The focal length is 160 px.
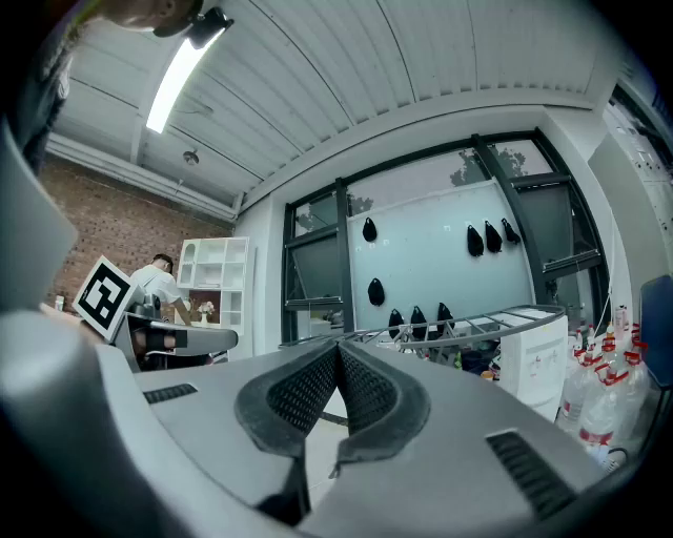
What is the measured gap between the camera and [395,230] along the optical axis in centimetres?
150.8

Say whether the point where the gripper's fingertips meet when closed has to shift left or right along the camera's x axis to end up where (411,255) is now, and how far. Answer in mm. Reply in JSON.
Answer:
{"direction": "right", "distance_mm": 687}

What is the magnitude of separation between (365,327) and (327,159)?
192.2 centimetres

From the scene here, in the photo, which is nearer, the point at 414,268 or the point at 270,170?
the point at 414,268

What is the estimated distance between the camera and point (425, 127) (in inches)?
46.42

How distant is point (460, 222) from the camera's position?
120.2 centimetres

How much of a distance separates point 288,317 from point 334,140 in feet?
7.51

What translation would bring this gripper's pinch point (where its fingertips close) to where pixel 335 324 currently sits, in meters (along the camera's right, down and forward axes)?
(-0.010, 0.653, 1.667)

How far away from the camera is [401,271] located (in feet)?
4.62

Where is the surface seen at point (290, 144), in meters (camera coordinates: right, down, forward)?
(-0.577, -1.470, 1.668)

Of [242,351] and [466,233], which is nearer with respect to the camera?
[466,233]

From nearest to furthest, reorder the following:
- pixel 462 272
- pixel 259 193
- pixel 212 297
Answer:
1. pixel 462 272
2. pixel 212 297
3. pixel 259 193

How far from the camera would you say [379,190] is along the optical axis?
1.72 meters

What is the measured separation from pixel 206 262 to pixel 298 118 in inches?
79.26

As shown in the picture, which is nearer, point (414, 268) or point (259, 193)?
point (414, 268)

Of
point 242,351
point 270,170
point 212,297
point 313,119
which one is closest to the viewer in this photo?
point 313,119

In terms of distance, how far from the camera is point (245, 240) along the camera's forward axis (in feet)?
5.96

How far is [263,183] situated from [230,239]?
1057mm

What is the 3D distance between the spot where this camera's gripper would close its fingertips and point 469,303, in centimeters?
146.5

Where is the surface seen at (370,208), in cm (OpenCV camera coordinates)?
(37.4, -61.6, 172.6)

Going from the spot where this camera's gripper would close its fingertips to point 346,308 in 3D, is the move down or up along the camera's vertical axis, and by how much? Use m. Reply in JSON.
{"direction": "down", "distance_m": 0.383}

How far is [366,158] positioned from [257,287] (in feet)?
6.73

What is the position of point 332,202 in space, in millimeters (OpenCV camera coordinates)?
(-62, -816, 2058)

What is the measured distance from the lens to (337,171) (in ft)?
5.98

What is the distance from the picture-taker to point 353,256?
169.2 cm

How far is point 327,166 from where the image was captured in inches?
68.44

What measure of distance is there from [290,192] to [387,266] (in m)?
1.70
